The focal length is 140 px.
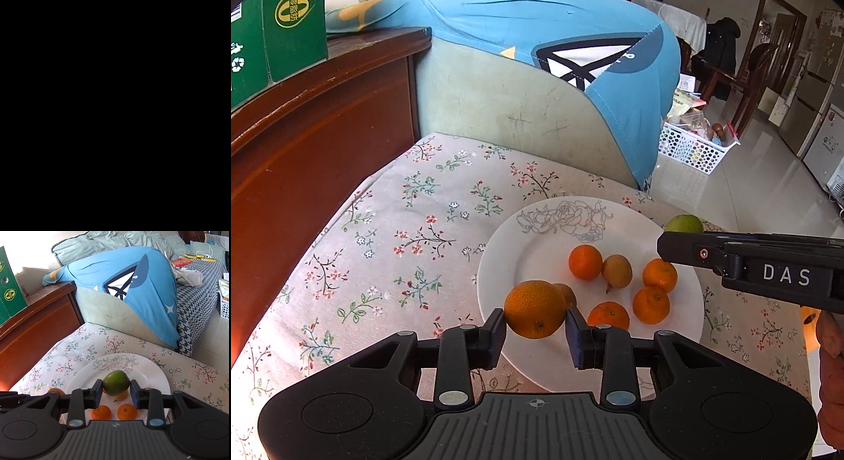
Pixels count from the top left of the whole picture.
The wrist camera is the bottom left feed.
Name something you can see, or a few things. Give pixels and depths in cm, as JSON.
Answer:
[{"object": "green fruit", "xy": [116, 383], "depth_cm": 13.2}]

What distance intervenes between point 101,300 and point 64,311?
0.474 ft

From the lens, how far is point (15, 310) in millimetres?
283

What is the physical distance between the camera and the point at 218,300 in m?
0.837

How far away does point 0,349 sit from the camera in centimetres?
29.1

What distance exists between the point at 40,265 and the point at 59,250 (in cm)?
19.3

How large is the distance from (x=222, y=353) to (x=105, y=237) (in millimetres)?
1006

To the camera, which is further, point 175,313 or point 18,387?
point 18,387

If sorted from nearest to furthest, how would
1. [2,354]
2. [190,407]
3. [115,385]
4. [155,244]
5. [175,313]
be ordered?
[190,407] → [115,385] → [175,313] → [2,354] → [155,244]

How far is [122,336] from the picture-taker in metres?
0.355

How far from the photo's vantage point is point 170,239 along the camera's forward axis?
104.7 cm

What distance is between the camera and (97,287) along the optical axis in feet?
1.063

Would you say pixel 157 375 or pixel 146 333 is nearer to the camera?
pixel 157 375

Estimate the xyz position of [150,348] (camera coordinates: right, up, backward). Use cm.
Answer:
(8.0, -0.7, -30.0)

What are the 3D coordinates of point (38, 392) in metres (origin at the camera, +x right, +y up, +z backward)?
(-0.198, -0.119, -0.301)

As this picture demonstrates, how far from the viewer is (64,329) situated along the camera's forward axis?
0.443 meters

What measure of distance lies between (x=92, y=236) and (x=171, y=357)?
80.0 centimetres

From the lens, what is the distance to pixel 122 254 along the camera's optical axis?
0.227 m
